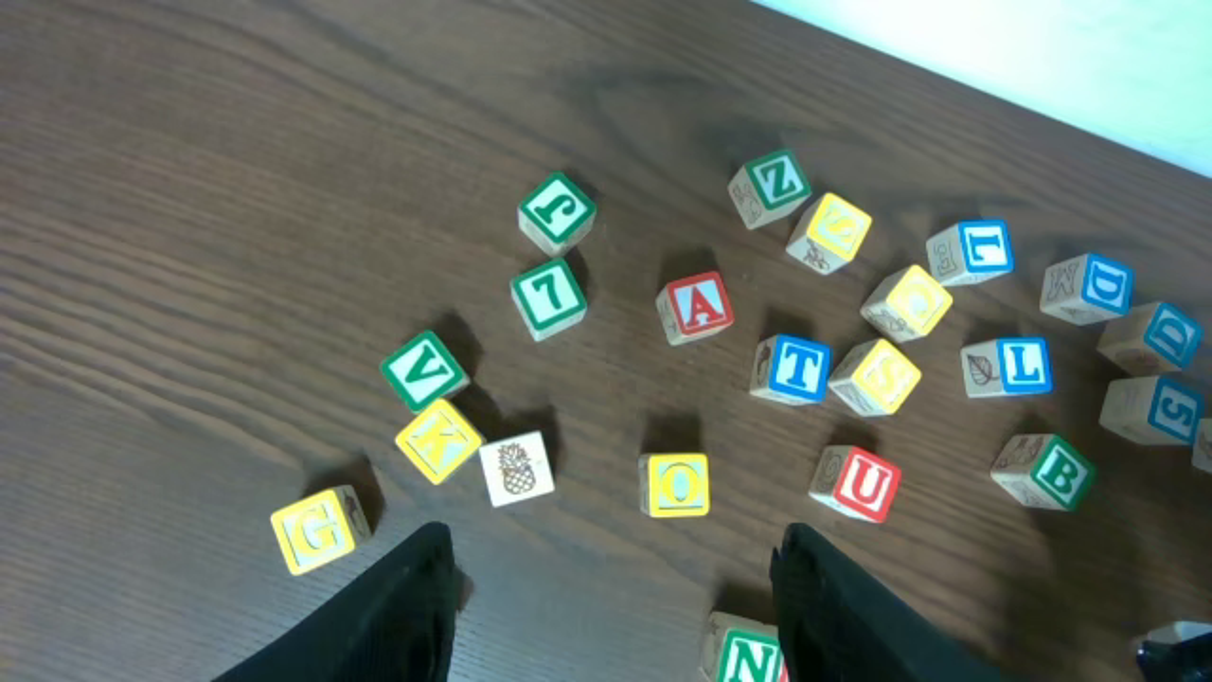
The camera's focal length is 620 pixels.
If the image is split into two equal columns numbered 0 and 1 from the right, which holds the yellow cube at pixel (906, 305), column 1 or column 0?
Column 0
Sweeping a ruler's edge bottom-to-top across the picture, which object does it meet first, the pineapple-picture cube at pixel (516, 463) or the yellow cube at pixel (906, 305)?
The pineapple-picture cube
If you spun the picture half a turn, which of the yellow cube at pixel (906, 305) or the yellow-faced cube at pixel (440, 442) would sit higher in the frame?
The yellow-faced cube
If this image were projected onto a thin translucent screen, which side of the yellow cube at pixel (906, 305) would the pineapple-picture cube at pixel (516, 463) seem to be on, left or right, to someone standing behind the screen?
Right
